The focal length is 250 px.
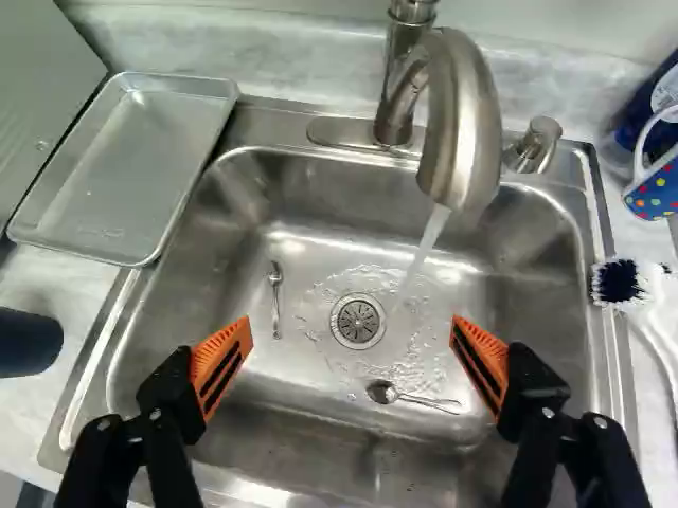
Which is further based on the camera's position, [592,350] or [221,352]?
[592,350]

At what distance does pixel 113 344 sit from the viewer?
29.6 cm

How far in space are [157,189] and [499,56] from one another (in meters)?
0.51

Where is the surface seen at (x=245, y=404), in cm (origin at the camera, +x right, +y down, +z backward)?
(-18.3, 24.8, -44.4)

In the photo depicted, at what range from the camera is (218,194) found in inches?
15.72

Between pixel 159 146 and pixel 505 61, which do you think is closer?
pixel 505 61

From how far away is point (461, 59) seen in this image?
0.489 feet

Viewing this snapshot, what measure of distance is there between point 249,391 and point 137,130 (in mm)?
485

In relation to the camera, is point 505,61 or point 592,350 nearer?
point 592,350

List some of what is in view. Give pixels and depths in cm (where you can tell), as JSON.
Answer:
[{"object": "sink", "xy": [625, 370], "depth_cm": 27.5}, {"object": "faucet", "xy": [463, 121], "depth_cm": 14.5}, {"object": "brush", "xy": [645, 291]}, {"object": "metal tray", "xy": [125, 170], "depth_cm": 37.6}]

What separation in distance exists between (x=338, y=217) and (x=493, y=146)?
1.234 feet

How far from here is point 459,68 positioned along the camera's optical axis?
148mm

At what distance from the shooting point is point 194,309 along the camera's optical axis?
0.40 meters

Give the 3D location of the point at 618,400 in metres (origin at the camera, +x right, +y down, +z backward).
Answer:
(0.294, 0.149, -0.266)

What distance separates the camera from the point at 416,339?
49.7 centimetres

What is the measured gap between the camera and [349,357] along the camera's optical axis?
1.618 feet

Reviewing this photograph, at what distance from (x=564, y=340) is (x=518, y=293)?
117 millimetres

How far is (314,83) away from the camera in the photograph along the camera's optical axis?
0.41 meters
